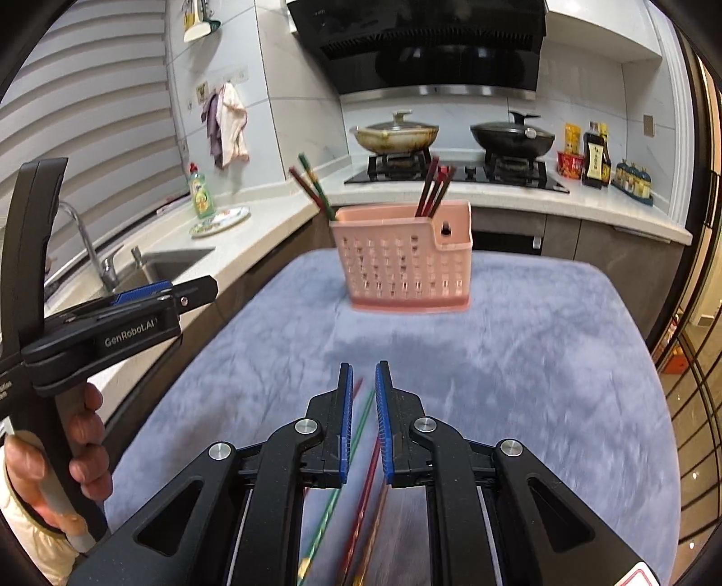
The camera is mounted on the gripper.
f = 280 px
Assuming x increases rightward, does the black pan at (515, 139) have a smaller x-coordinate than the image's centre pixel? no
If the black pan at (515, 139) slid sideways at a constant speed, which way, left or right, would get it out of the photo sooner? right
